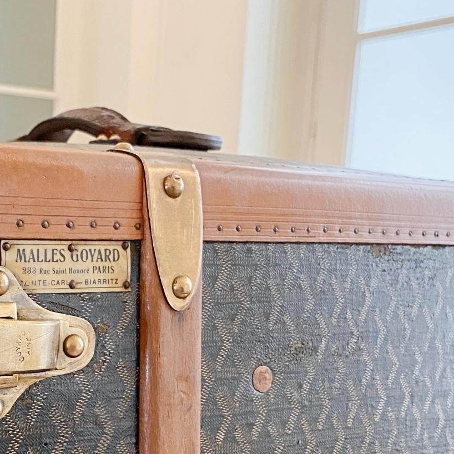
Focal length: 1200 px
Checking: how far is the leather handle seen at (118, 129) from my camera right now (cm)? 90.8
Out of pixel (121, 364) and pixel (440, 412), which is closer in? pixel (121, 364)
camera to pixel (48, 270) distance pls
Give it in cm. 58.7
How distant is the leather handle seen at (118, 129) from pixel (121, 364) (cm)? 34.1
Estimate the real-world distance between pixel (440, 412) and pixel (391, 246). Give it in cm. 12.6
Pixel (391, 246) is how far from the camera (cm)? 75.1
